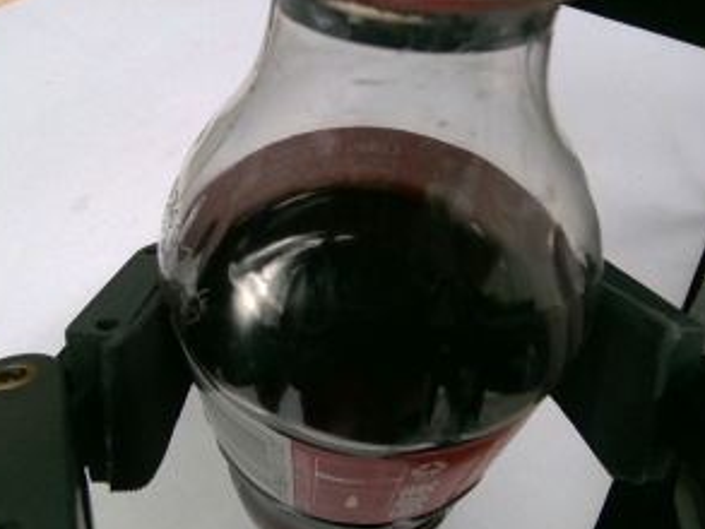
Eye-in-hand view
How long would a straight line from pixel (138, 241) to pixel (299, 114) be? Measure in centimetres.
21.6 cm or so.

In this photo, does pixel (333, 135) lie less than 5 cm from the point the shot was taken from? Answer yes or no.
no

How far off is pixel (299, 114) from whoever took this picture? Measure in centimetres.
Pixel (299, 114) sits about 6.6 cm away.

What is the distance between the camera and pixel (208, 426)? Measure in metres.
I'd say 0.204 m.

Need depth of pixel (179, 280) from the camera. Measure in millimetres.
Somewhere near 77 mm.

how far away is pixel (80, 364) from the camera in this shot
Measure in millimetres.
Somewhere near 73 mm.

